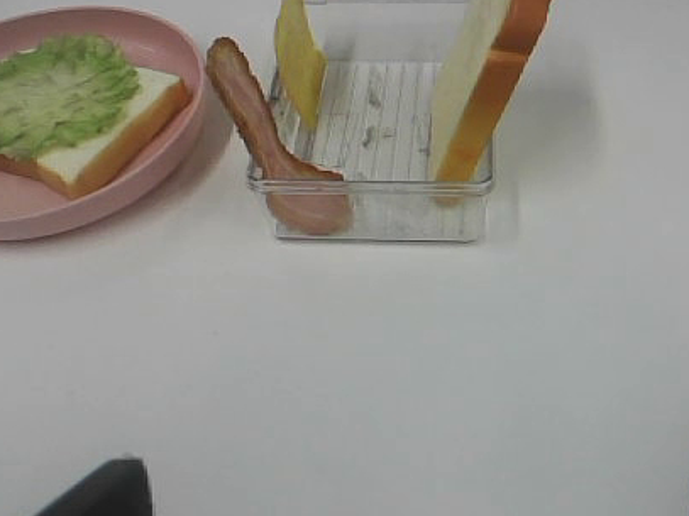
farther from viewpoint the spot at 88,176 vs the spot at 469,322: spot at 88,176
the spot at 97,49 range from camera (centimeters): 57.6
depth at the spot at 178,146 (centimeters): 51.7
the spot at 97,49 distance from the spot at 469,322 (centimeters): 31.4
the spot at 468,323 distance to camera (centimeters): 43.6
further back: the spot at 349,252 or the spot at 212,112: spot at 212,112
